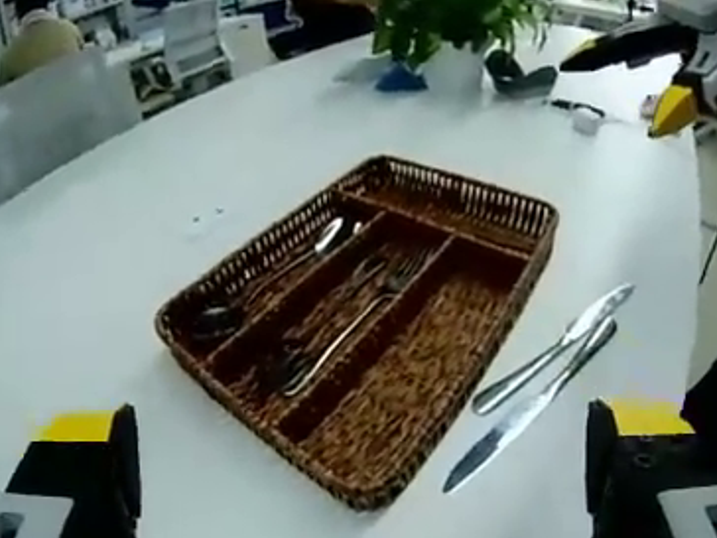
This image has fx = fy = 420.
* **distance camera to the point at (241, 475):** 28 cm
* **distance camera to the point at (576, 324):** 36 cm
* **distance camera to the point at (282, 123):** 79 cm
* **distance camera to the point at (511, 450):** 28 cm
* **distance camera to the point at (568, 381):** 31 cm
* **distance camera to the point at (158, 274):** 47 cm
